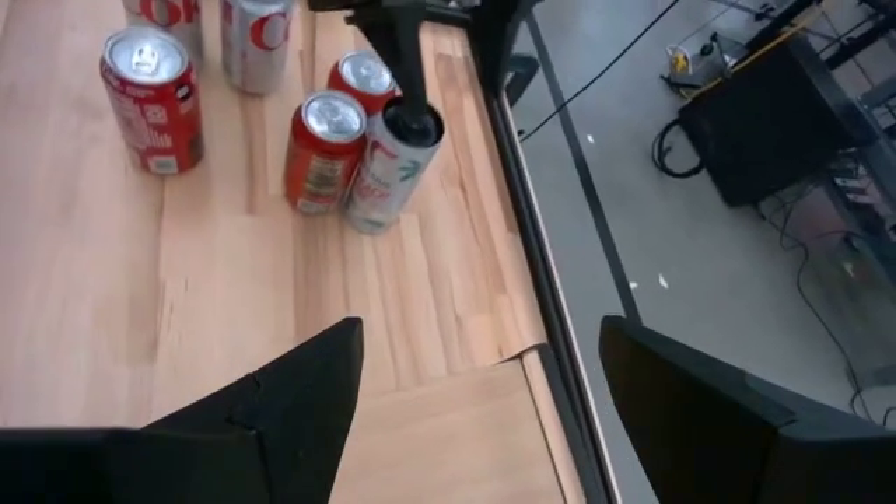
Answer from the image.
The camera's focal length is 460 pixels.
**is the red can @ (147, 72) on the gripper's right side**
nope

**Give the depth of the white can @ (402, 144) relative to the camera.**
36.2cm

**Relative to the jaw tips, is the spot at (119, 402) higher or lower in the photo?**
lower

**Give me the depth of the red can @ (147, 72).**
33.4cm

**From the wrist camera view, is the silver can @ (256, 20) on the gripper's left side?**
yep

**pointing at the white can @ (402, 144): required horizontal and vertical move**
left by 4.5cm, up by 1.1cm

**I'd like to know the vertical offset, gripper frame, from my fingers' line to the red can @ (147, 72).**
up by 6.6cm

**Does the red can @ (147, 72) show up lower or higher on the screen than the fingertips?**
higher

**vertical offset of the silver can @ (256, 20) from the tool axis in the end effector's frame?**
up by 11.3cm

